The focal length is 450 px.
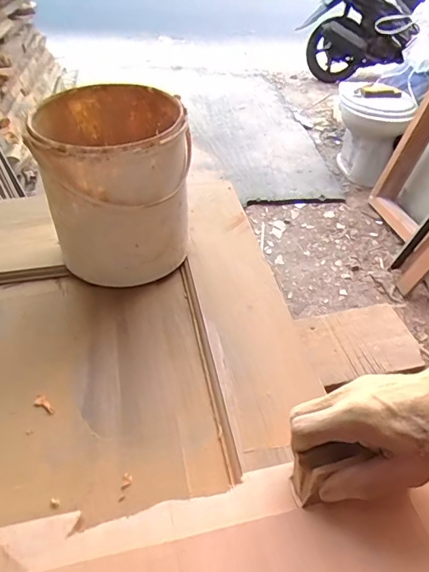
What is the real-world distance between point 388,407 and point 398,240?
1.905 metres

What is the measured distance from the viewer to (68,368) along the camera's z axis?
0.475 meters

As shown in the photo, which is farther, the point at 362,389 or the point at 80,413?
the point at 80,413

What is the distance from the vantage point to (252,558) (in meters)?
0.325

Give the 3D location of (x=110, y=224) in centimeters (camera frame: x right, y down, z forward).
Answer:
(-11.3, -6.7, 48.7)

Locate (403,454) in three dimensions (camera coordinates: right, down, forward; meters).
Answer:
(0.130, 0.116, 0.309)

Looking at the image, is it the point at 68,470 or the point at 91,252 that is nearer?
the point at 68,470

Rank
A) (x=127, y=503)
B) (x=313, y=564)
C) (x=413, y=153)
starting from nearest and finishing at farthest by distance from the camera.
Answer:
(x=313, y=564)
(x=127, y=503)
(x=413, y=153)

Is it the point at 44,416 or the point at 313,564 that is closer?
the point at 313,564

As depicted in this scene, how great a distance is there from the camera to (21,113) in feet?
7.678

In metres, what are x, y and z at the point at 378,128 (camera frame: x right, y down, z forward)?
(0.909, -0.875, 2.488)

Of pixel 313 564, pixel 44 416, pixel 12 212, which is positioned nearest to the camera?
pixel 313 564

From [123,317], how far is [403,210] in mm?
1946

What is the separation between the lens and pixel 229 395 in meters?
0.465

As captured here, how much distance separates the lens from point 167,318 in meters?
0.543

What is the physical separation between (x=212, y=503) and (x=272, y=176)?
2.267 metres

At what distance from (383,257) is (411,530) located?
1757 millimetres

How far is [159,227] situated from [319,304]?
1265 millimetres

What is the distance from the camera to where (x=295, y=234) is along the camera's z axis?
2048 millimetres

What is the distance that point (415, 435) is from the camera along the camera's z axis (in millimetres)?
308

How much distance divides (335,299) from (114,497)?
1.469 metres

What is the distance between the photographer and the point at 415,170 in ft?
6.966

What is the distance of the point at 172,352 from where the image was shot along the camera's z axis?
1.652 feet
